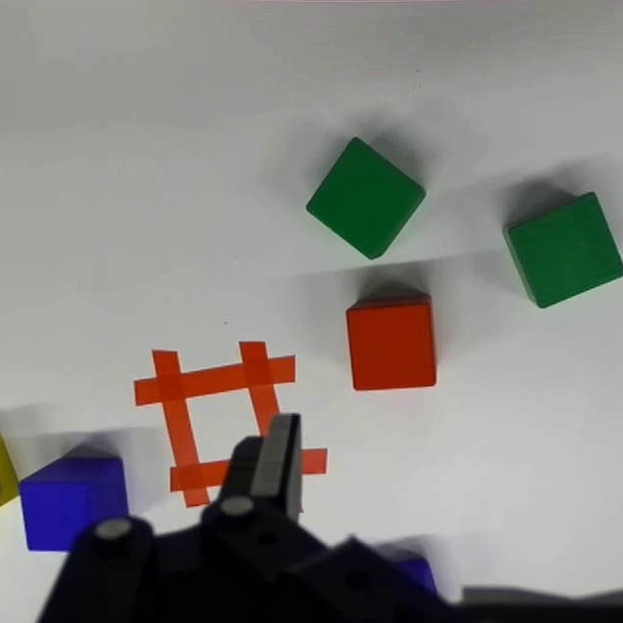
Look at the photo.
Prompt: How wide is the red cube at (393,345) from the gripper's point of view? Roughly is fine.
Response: 50 mm

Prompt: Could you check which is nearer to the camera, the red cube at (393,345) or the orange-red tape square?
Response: The red cube

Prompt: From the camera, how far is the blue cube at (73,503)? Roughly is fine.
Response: 447 mm

